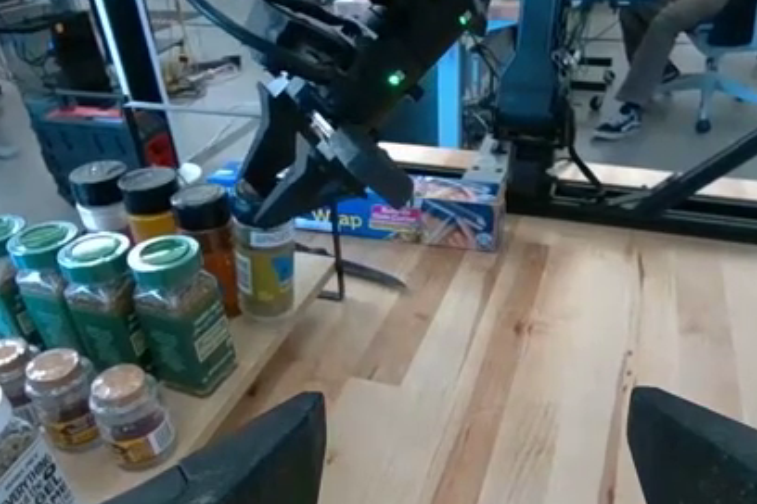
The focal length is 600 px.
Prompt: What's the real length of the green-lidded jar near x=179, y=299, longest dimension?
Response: I'd put the green-lidded jar near x=179, y=299 at 11.4 cm.

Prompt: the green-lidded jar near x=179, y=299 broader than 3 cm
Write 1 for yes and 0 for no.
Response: 1

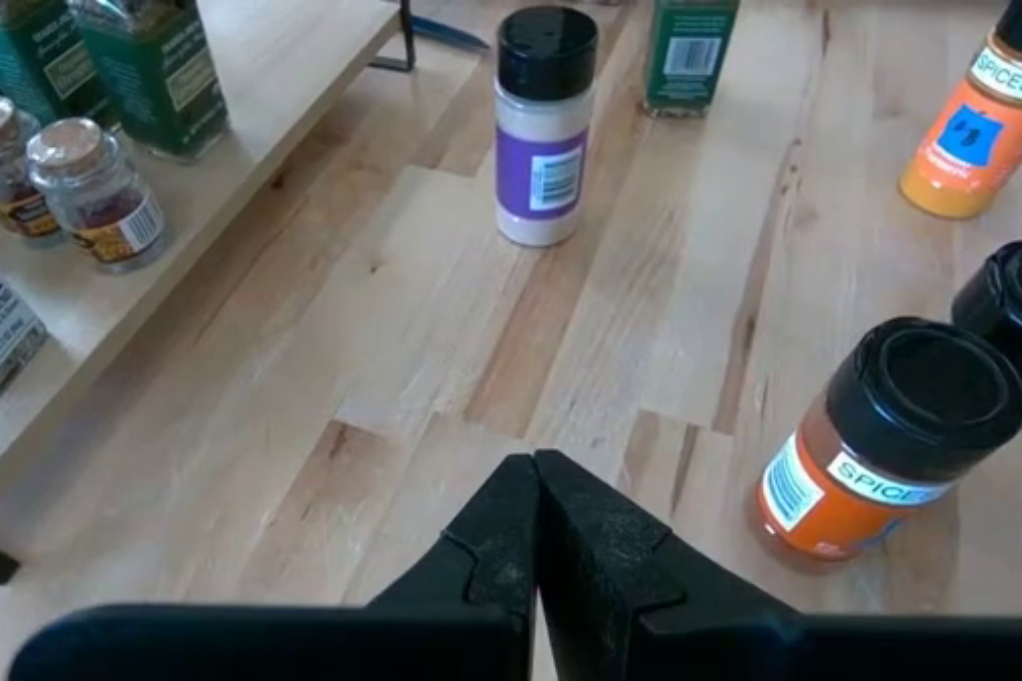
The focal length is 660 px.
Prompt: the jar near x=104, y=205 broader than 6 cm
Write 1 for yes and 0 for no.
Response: 0

